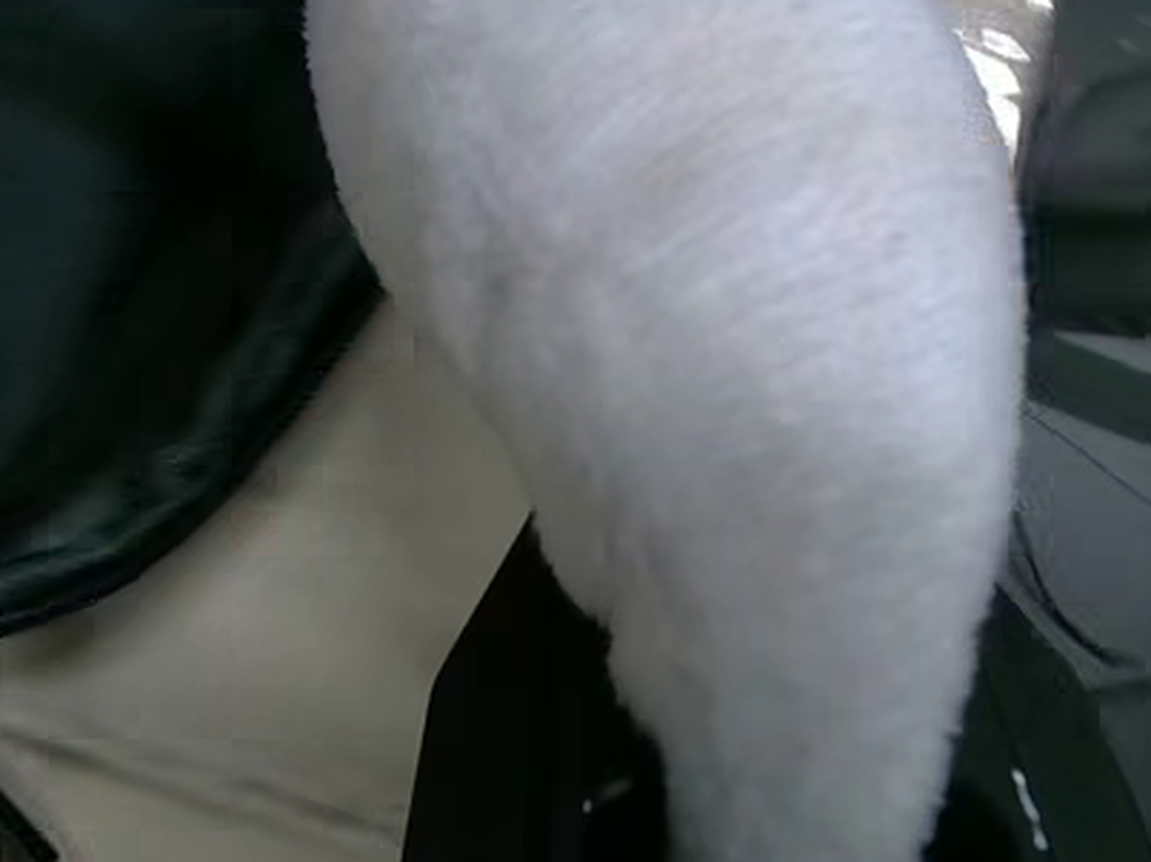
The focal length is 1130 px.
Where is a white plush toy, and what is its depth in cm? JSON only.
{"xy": [669, 158], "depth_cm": 5.6}
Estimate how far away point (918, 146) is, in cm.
5.8
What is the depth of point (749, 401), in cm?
5.3
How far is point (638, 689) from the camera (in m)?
0.061
